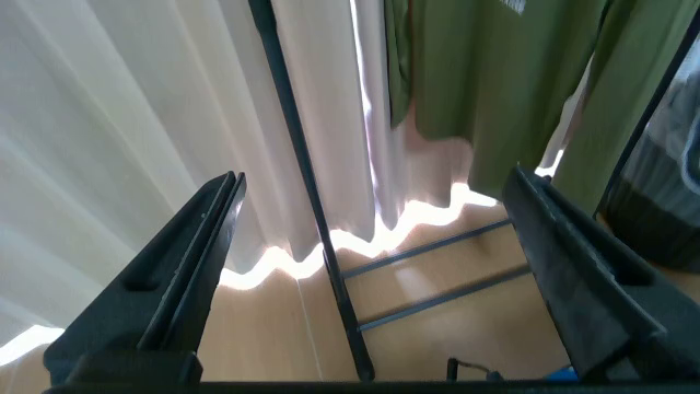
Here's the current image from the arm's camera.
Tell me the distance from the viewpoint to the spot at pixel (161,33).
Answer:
Roughly 567 mm from the viewpoint.
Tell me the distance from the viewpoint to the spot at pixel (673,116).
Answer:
Roughly 703 mm from the viewpoint.
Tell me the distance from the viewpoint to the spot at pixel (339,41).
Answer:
Roughly 632 mm from the viewpoint.
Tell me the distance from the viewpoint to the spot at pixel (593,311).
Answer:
Roughly 99 mm from the viewpoint.
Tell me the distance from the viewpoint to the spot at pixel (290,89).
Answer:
Roughly 483 mm from the viewpoint.
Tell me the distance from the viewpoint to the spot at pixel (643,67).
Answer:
Roughly 351 mm from the viewpoint.
